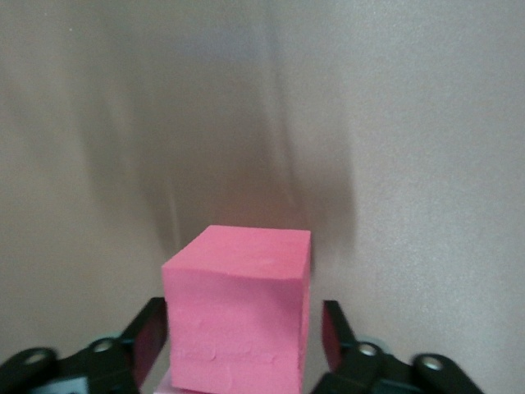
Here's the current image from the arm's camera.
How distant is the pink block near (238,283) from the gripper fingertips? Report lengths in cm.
5.5

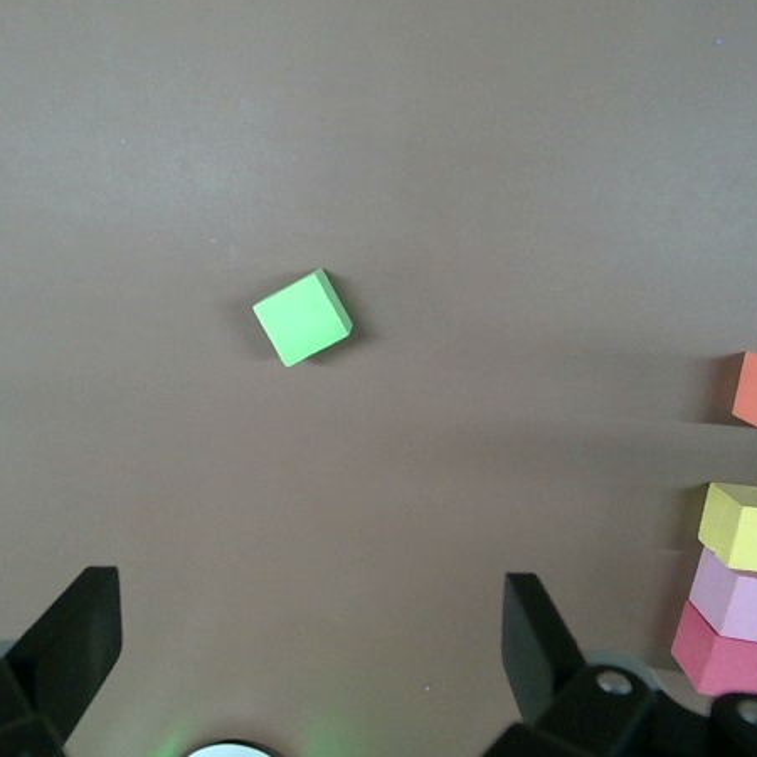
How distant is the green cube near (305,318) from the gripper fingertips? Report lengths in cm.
39.1

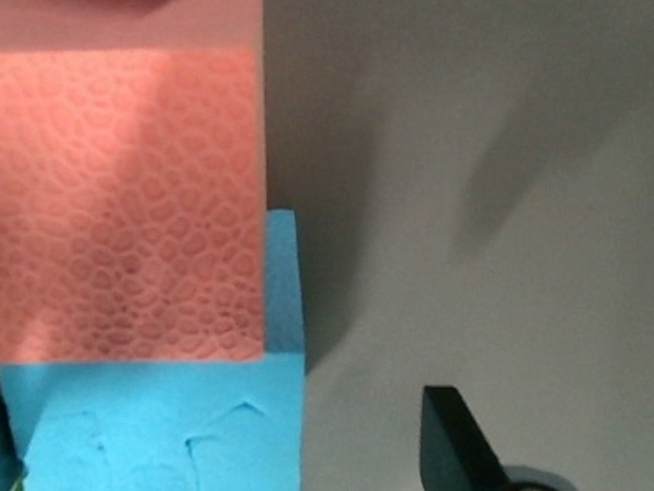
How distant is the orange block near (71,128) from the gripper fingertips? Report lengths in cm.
9.2

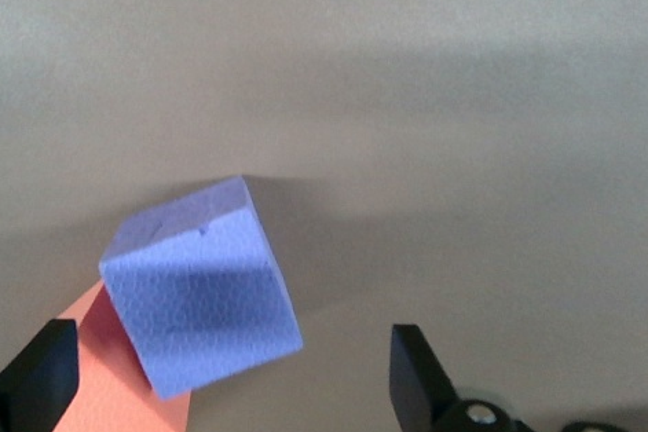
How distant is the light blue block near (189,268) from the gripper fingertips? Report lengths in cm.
3.8

